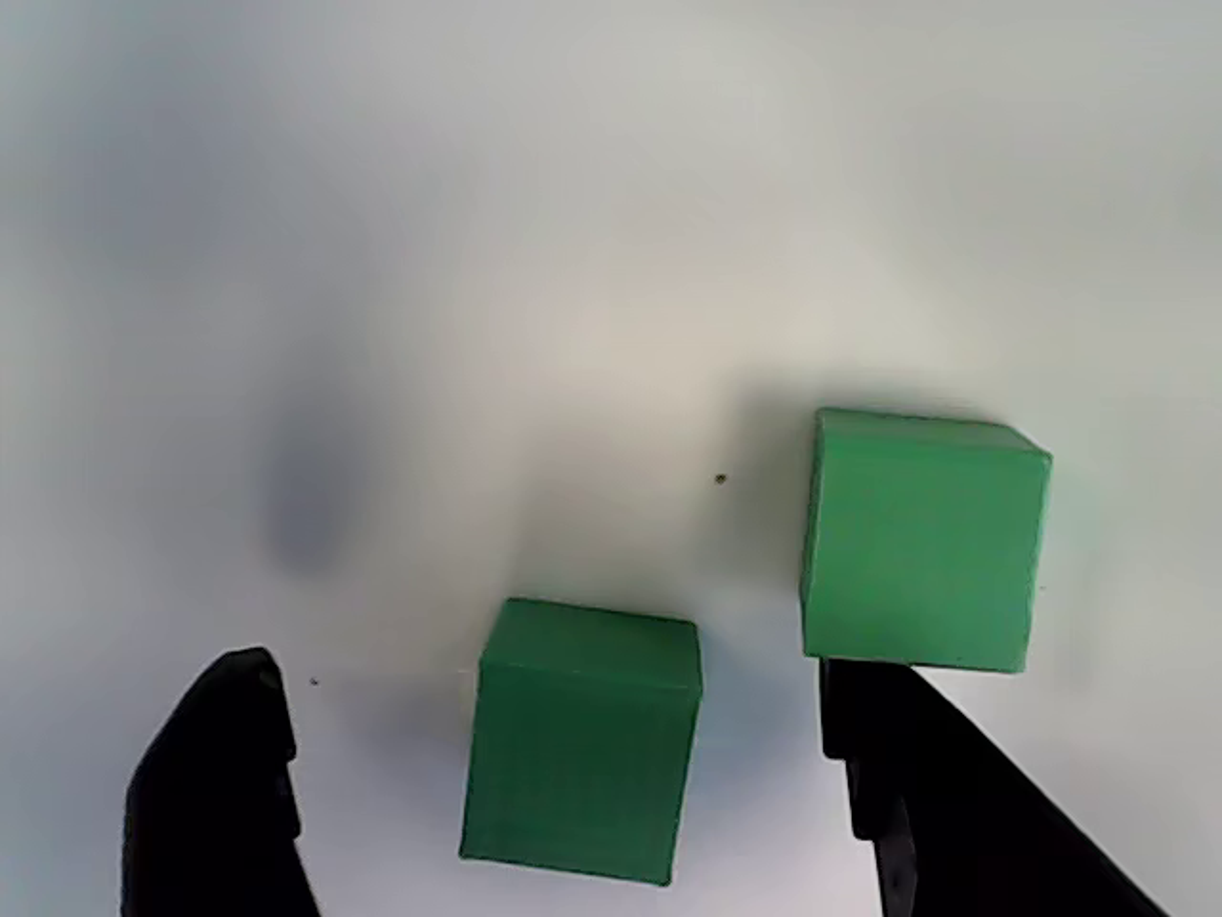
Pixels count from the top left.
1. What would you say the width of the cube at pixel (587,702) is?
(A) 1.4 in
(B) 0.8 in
B
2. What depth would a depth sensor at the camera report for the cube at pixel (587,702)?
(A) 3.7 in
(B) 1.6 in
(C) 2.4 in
A
